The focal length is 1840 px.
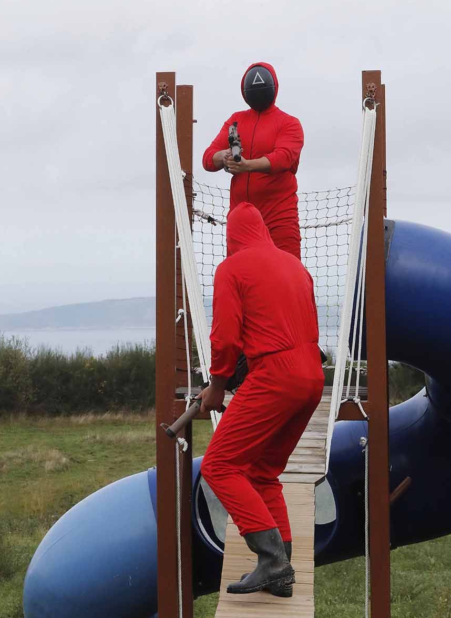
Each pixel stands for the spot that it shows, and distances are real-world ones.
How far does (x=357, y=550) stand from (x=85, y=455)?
19.8 meters

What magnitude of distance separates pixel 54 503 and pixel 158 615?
14627 mm

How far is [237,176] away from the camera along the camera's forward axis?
8.71 metres

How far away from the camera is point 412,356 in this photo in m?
9.26

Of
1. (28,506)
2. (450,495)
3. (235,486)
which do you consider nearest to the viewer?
(235,486)

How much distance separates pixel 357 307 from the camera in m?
8.23

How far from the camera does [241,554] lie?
716 cm

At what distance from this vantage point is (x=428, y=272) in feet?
29.5

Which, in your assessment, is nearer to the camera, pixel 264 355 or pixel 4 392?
pixel 264 355

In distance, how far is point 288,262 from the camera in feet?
22.3

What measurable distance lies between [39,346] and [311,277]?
3715 cm

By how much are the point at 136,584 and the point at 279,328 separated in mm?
4307

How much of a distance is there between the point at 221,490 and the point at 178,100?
3.08 meters

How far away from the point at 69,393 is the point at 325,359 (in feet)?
112

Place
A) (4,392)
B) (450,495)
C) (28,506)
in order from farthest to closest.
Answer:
1. (4,392)
2. (28,506)
3. (450,495)

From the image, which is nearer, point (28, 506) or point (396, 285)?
point (396, 285)

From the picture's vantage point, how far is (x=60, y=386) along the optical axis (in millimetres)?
41909

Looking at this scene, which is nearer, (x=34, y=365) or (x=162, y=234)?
(x=162, y=234)

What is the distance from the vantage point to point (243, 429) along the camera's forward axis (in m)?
6.54

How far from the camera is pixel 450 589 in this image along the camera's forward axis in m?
16.2

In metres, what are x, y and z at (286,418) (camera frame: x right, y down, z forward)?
(0.22, 0.39, 6.60)

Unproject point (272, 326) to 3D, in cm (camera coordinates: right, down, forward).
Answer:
(17, 6, 652)

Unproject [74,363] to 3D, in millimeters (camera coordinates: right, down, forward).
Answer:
(-3533, 1266, 42943)
